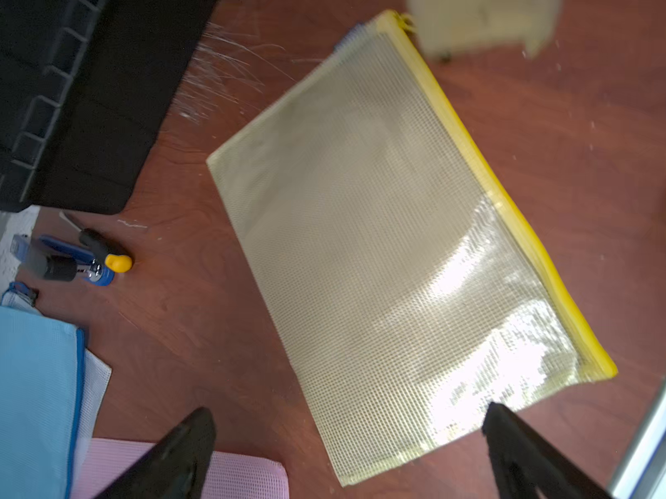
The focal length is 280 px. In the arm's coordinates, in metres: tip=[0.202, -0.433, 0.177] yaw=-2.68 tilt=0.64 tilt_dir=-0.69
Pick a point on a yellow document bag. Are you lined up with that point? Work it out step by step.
Yellow document bag: at (391, 258)
Going straight down, the gripper lands at: (407, 333)
Offset right in the image ≈ -0.012 m
Offset up in the image ≈ 0.063 m
Image right, in the arm's axes = (cos(yaw), sin(yaw)) = (cos(-2.68), sin(-2.68)) = (-0.895, -0.445)
Image up, in the arm's axes = (-sin(yaw), cos(yaw)) = (0.445, -0.895)
Move = offset right * image right + offset up * image up = -0.012 * (-0.895, -0.445) + 0.063 * (0.445, -0.895) = (0.039, -0.051) m
Goal = tip + move = (0.202, -0.433) + (0.039, -0.051) = (0.241, -0.484) m
Length of the move = sqrt(0.039^2 + (-0.051)^2) = 0.064 m
Lined up (within 0.02 m)? 0.064 >= 0.02, so no
